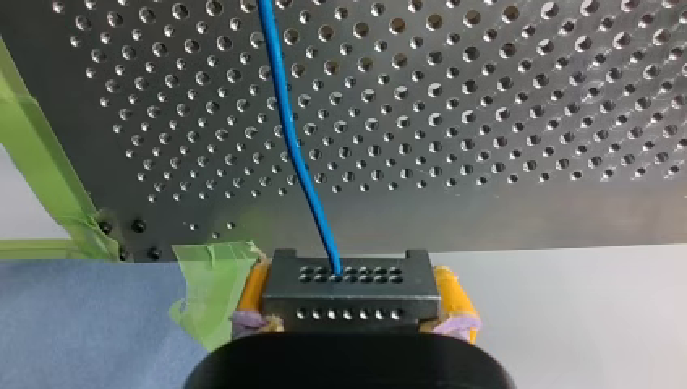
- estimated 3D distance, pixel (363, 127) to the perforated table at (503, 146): 90 millimetres
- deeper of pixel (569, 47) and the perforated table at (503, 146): the perforated table at (503, 146)
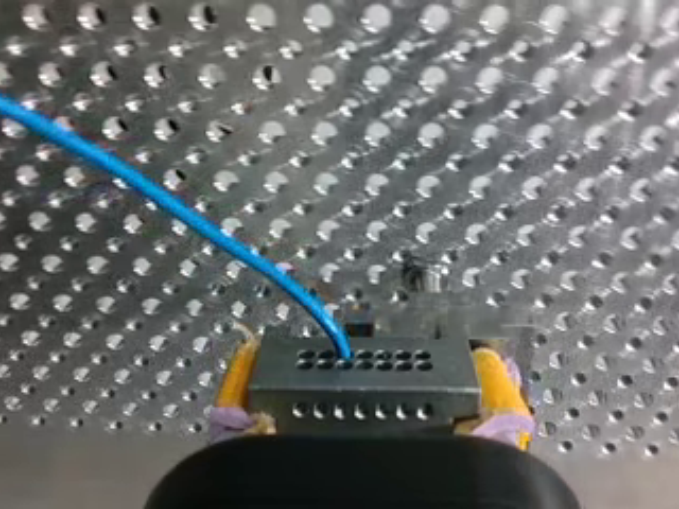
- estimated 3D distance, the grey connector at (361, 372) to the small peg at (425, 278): 138 millimetres
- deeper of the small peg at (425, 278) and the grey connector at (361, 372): the small peg
